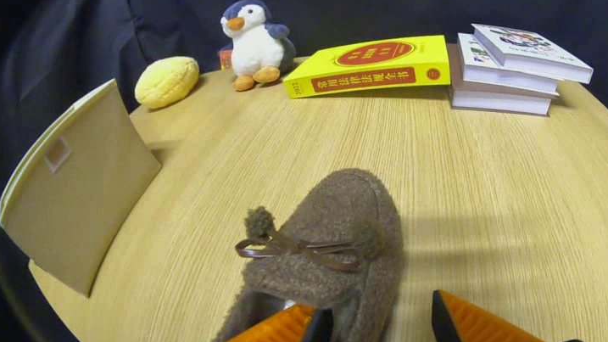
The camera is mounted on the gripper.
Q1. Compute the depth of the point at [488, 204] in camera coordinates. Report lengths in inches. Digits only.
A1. 8.5

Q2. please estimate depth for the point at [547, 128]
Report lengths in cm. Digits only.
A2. 26.6

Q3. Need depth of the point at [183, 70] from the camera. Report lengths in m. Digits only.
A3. 0.594

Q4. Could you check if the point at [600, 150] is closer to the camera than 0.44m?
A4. yes

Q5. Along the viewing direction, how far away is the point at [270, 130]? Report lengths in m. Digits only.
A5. 0.404

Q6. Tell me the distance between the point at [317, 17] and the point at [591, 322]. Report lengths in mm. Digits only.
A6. 829

